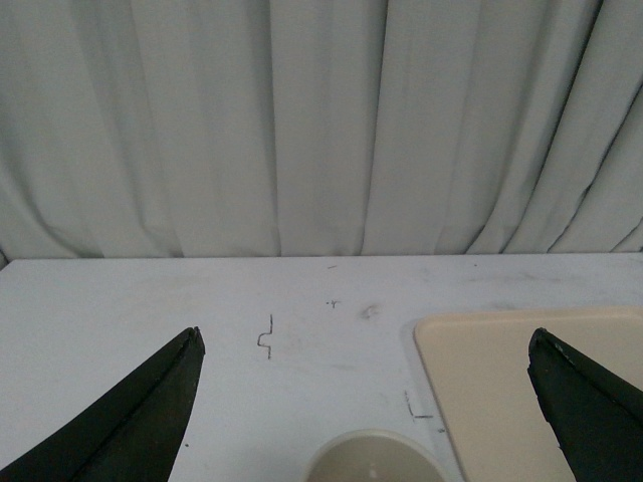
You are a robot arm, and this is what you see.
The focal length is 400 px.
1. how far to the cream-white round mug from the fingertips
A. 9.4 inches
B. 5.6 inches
A
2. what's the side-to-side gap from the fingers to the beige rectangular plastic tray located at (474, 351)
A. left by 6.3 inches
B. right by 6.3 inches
B
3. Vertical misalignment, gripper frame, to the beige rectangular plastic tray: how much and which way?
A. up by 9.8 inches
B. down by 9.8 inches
B
